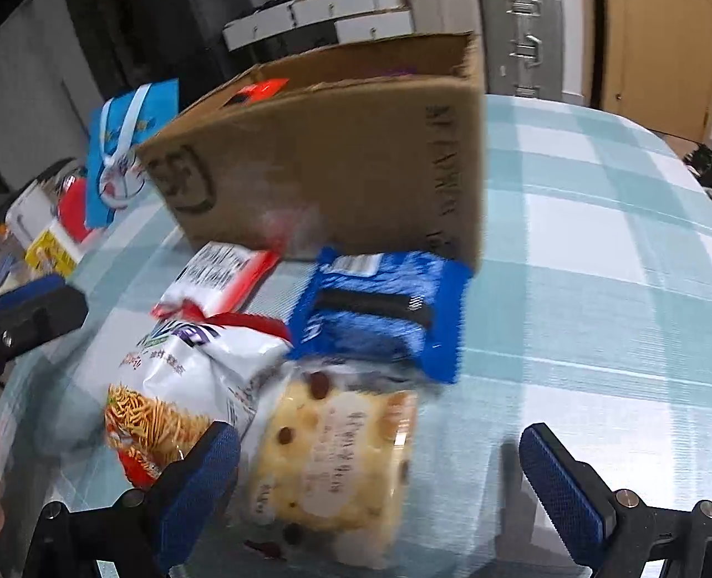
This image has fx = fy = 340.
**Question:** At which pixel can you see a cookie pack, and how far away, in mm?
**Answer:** (336, 464), 114 mm

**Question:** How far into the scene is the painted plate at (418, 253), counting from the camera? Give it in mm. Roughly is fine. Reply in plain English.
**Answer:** I can't tell, because I don't see any painted plate.

